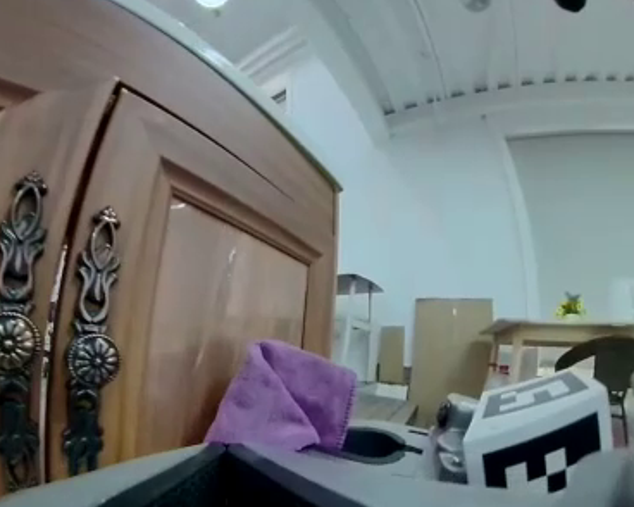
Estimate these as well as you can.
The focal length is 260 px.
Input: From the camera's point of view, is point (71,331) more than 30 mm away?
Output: Yes.
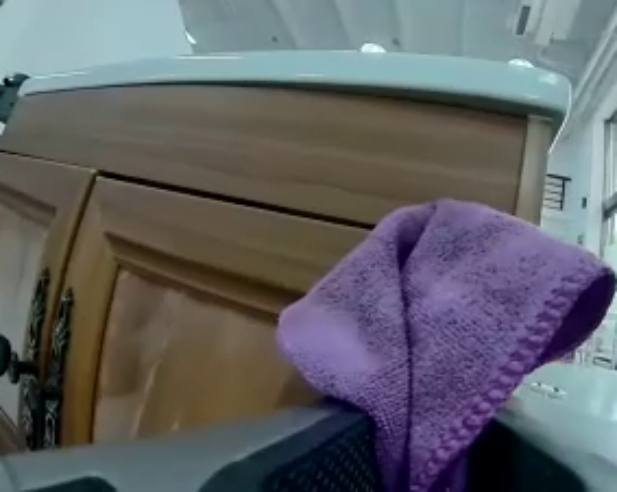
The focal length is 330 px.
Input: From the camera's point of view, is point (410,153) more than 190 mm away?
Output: No.
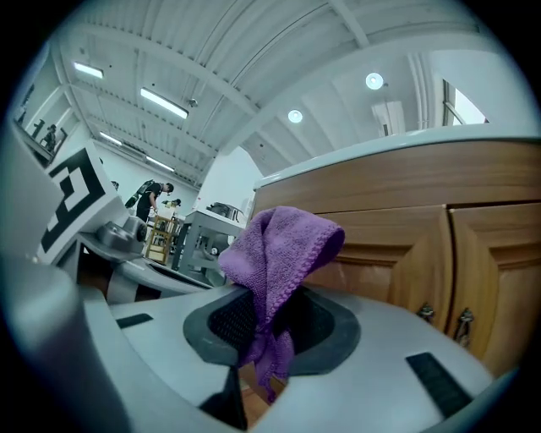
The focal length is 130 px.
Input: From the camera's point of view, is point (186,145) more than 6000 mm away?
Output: No.
